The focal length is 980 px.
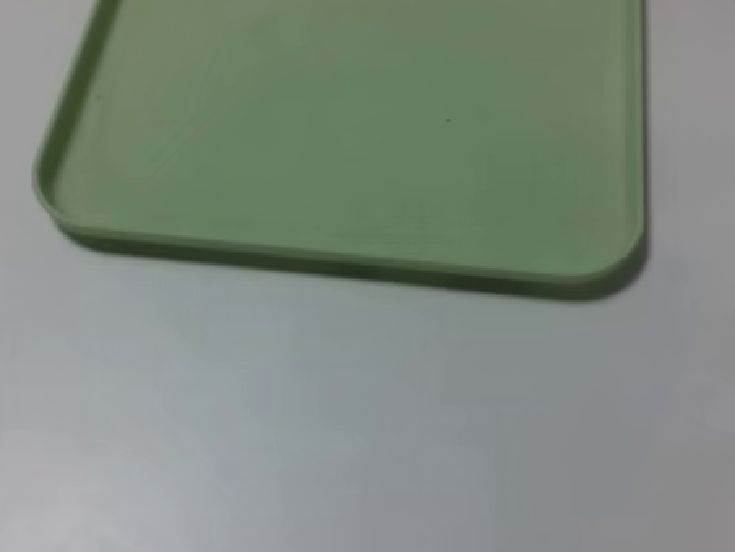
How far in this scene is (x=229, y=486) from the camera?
36.7 centimetres

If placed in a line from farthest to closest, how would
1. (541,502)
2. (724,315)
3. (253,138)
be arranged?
(253,138) → (724,315) → (541,502)

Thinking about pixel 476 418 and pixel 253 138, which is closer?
pixel 476 418

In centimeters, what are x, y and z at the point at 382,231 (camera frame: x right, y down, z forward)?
(0.6, -1.9, 42.6)

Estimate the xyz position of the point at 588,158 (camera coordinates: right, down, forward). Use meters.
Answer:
(0.099, -0.053, 0.447)

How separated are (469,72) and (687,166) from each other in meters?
0.109

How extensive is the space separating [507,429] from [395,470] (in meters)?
0.046

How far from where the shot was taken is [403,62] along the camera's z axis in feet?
1.571

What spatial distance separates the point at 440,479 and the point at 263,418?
0.235 feet

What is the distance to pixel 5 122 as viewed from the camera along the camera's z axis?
0.462 metres

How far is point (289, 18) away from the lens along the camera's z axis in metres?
0.495

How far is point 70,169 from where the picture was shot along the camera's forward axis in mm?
444

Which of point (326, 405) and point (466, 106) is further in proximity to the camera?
point (466, 106)

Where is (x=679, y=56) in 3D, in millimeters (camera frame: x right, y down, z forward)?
(149, -106, 482)

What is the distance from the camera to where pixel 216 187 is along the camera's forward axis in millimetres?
439

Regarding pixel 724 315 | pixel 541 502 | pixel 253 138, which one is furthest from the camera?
pixel 253 138

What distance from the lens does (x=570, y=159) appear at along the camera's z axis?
0.447m

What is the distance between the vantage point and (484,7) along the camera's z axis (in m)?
0.498

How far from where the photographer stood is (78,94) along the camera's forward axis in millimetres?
465

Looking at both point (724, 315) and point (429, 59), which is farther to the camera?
point (429, 59)

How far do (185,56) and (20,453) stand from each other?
210 millimetres

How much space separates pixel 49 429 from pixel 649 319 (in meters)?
0.242

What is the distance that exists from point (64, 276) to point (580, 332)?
8.50 inches
